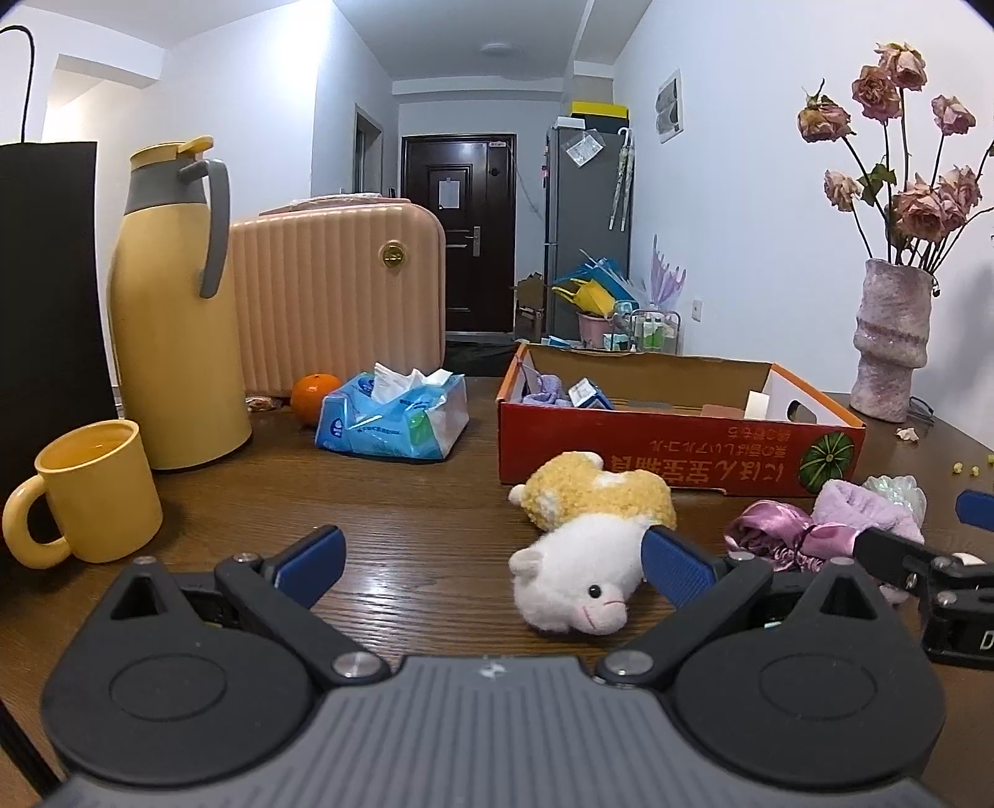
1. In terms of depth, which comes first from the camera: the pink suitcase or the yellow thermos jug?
yellow thermos jug
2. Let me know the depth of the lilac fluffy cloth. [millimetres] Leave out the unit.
247
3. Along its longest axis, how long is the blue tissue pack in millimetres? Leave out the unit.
147
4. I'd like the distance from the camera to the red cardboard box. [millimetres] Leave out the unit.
340
